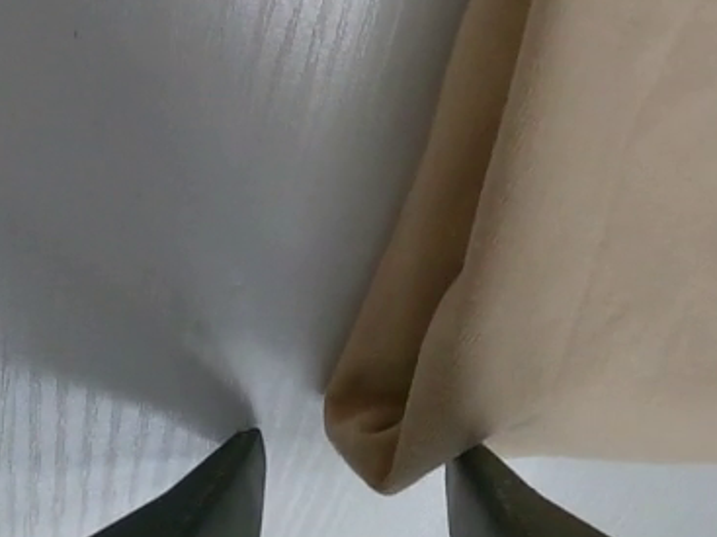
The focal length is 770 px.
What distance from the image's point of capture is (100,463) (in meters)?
0.14

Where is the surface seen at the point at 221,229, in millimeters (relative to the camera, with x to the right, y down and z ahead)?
(-22, -6, 121)

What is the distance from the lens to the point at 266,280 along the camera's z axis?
5.09 inches

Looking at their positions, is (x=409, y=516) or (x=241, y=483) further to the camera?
(x=409, y=516)

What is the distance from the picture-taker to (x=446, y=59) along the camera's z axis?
0.396 feet

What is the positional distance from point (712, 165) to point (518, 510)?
70 mm

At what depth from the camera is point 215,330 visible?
131mm

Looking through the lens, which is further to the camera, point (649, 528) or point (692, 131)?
point (649, 528)

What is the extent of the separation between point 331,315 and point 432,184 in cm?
3.3

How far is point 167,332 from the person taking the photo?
128 millimetres

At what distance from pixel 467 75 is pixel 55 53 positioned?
55mm

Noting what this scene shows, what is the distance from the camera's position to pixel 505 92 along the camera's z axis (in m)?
0.11

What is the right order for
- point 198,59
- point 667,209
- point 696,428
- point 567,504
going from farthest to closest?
point 567,504, point 696,428, point 667,209, point 198,59

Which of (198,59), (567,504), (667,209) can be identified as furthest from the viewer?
(567,504)

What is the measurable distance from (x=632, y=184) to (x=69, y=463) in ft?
0.36

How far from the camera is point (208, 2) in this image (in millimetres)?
104

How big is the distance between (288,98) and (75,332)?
0.165 ft

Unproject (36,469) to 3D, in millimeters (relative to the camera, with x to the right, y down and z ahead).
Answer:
(-59, 37, 133)

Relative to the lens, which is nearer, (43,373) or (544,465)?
(43,373)

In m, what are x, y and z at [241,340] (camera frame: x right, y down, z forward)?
(-0.022, 0.013, 0.134)

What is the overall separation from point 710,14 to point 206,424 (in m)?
0.11

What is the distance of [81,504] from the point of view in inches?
5.56

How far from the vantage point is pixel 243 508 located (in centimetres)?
11.6
